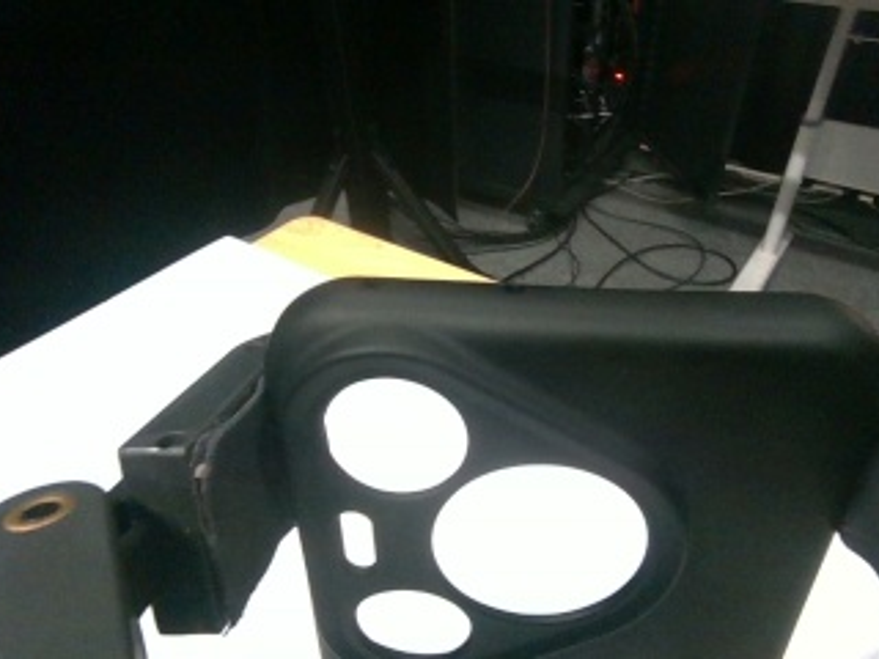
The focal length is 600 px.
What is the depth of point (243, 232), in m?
1.424
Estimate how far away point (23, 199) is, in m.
0.979
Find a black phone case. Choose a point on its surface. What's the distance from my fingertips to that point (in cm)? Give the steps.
Where the fingertips would meet: at (540, 363), depth ≈ 11.2 cm
Black phone case: at (558, 481), depth ≈ 7.7 cm
Forward = object depth - fingertip depth = 7.7 - 11.2 = -3.5 cm
Right of the fingertips ≈ 0.0 cm
Down from the fingertips ≈ 1.3 cm
Distance = sqrt(forward^2 + right^2 + down^2) = sqrt((-3.5)^2 + 0.0^2 + 1.3^2) = 3.7 cm
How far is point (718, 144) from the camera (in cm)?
156.2
